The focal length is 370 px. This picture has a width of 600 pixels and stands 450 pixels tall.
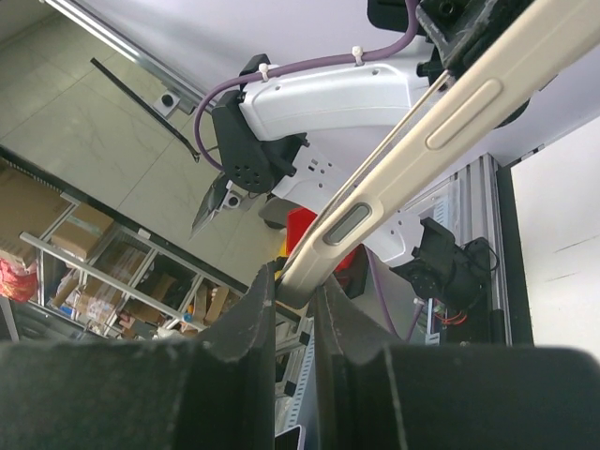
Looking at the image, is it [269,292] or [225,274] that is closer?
[269,292]

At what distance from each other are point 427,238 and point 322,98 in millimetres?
258

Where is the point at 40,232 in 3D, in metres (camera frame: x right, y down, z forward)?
(-1.628, 0.021, 2.265)

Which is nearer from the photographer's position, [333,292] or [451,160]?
[451,160]

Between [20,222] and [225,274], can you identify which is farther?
[225,274]

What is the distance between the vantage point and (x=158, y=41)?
2.381 ft

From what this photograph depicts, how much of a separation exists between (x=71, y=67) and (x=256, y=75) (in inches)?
120.79

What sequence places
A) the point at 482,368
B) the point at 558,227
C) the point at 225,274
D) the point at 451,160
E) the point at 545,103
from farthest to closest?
1. the point at 225,274
2. the point at 545,103
3. the point at 558,227
4. the point at 451,160
5. the point at 482,368

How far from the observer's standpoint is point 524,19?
0.063 meters

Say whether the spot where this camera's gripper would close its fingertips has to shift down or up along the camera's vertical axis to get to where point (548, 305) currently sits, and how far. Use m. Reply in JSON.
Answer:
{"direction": "down", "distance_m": 0.073}

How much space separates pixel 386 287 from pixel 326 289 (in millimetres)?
657

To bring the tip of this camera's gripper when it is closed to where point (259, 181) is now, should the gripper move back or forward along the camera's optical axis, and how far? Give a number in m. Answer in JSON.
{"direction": "forward", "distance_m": 0.252}

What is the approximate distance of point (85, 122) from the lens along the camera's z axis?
2.610 meters

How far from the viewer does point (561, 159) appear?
542mm

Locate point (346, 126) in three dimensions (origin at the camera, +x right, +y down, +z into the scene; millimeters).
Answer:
(40, -92, 325)

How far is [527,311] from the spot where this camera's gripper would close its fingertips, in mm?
427

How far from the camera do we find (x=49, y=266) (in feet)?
8.068

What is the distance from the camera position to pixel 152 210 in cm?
265.7

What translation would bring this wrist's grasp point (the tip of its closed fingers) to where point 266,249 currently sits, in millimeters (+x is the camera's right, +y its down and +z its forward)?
(-285, 151, 2913)

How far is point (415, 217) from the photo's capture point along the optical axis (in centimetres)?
48.8

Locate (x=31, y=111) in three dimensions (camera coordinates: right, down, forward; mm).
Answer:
(-1830, -805, 2458)

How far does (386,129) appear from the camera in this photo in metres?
0.717

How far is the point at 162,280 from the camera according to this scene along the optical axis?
2752mm

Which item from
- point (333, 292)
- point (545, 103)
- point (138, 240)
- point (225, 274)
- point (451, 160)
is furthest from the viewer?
point (225, 274)

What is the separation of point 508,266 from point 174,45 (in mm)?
717

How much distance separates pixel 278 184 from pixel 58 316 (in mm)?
2943

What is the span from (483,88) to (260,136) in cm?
31.0
